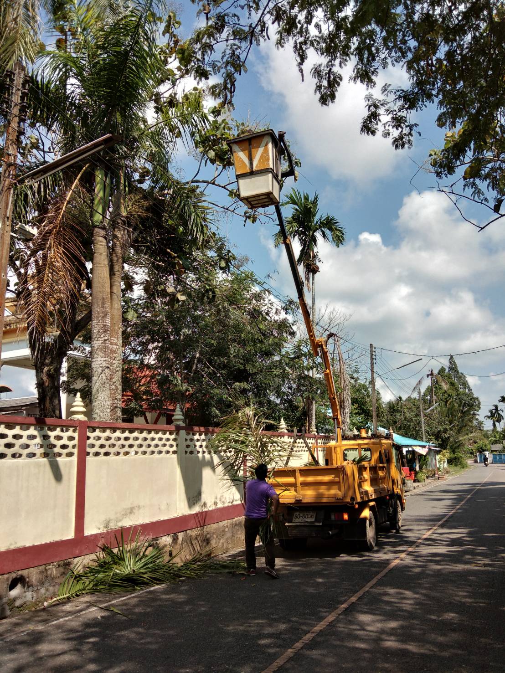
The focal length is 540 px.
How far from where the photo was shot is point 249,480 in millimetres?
10484

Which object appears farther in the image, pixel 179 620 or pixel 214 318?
pixel 214 318

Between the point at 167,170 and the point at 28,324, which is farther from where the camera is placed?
the point at 167,170

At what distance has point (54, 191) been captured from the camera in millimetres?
9328

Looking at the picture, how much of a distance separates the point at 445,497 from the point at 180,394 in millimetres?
13024

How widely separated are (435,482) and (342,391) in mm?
22072

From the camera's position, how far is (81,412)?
7801mm

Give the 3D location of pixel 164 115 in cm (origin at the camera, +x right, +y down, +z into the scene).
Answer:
(-159, -401, 981)

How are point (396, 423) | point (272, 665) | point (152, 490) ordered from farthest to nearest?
point (396, 423)
point (152, 490)
point (272, 665)

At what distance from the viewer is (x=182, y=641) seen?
5168mm

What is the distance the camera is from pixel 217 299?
629 inches

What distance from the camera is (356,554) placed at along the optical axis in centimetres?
977

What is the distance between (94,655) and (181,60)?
7.74 m

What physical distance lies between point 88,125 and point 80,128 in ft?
0.47

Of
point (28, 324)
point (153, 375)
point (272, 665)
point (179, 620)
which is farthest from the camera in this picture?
point (153, 375)

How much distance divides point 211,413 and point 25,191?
9.36 meters

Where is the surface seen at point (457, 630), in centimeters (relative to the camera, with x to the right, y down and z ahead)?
(195, 279, 514)

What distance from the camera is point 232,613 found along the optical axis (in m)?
6.11

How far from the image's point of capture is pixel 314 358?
17.4 m

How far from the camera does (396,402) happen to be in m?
48.8

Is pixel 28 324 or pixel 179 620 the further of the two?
pixel 28 324

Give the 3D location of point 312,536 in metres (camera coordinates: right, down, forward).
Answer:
(1.08, 3.58, 9.66)

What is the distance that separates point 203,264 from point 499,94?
25.0 feet
